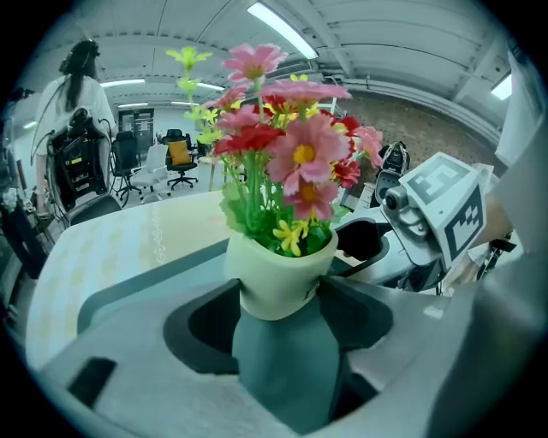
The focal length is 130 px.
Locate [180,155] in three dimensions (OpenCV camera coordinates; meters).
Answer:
(-1.945, -1.227, 2.089)

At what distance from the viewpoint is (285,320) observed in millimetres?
117

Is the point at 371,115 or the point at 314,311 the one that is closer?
the point at 314,311

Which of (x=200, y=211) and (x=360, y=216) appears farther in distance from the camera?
(x=200, y=211)

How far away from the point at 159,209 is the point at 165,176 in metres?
2.140

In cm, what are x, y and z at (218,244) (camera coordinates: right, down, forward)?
(-8.8, 4.2, 18.2)

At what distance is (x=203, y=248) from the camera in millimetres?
164

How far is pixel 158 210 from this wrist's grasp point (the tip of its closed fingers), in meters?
0.317

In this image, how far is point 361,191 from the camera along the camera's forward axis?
7.820 feet

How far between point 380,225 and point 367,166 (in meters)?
2.793

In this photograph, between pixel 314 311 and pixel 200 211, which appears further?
pixel 200 211

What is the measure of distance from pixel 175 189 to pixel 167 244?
2689mm

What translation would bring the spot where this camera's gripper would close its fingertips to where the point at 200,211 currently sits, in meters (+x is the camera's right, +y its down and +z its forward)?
(-0.183, -0.064, 0.161)

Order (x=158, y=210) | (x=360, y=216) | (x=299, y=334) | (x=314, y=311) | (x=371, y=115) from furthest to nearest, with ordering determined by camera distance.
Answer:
(x=371, y=115) > (x=158, y=210) > (x=360, y=216) > (x=314, y=311) > (x=299, y=334)

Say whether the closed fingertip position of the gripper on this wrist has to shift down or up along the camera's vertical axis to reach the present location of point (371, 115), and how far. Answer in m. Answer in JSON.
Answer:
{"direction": "up", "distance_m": 1.990}

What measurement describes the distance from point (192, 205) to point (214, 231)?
0.126 meters

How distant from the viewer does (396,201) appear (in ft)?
0.381

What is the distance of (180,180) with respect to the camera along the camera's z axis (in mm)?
2228

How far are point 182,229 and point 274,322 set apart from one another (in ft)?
0.701

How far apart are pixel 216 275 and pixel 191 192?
251.8 cm

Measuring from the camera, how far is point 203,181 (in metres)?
2.636

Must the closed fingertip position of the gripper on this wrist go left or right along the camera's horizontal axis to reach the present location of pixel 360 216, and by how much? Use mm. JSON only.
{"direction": "right", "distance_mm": 117}

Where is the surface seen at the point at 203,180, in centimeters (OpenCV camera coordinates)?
(-173.4, -85.2, 273.1)

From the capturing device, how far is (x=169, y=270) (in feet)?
0.417

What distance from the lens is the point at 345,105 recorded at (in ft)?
6.579

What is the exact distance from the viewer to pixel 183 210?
0.263 m

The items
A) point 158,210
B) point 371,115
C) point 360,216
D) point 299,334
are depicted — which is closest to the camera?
point 299,334
